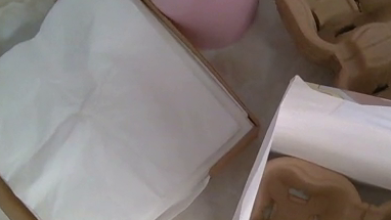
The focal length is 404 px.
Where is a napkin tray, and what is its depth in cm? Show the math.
Position in the image: (86, 130)
Edges: (0, 205), (186, 41)
Size in the image = sqrt((186 - 0)^2 + (205 - 41)^2) = 248 px
Real size: about 21.3 cm
Distance = focal length * real size / size in the image = 404 * 21.3 / 248 = 34.7 cm
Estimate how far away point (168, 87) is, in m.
0.35
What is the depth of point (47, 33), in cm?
36.2
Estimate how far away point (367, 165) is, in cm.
26.4
